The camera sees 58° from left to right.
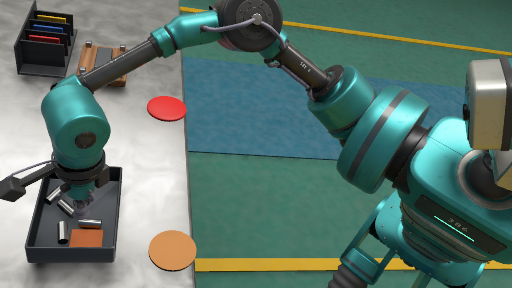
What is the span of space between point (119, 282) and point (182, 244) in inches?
4.74

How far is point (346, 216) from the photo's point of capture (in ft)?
6.93

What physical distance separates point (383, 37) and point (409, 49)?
0.735 feet

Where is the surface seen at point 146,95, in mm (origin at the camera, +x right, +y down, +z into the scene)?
(-257, -114, 1074)

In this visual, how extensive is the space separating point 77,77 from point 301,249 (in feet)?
4.82

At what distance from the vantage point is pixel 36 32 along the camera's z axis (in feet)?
3.46

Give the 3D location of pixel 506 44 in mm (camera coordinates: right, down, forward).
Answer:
(2278, -905, 4158)

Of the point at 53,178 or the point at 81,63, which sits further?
the point at 81,63

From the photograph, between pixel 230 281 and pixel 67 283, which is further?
pixel 230 281

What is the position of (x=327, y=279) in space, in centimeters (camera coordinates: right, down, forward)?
(28.6, 54.3, 183.1)

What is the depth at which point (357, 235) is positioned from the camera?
113.0 cm

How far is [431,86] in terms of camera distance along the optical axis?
321.6 centimetres

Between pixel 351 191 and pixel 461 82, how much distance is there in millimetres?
1702

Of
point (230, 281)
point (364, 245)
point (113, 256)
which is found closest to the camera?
point (113, 256)

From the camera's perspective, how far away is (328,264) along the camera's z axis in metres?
1.87

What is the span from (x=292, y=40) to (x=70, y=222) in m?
2.73

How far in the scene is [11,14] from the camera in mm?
1201

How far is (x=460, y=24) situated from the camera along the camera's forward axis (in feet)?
14.03

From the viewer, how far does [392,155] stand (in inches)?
27.78

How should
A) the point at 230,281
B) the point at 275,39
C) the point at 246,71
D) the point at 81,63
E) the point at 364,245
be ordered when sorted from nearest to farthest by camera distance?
the point at 275,39 → the point at 81,63 → the point at 230,281 → the point at 364,245 → the point at 246,71

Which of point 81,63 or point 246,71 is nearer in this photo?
point 81,63

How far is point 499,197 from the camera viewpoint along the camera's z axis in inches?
26.27

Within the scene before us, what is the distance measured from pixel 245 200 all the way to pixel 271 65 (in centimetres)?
139.5
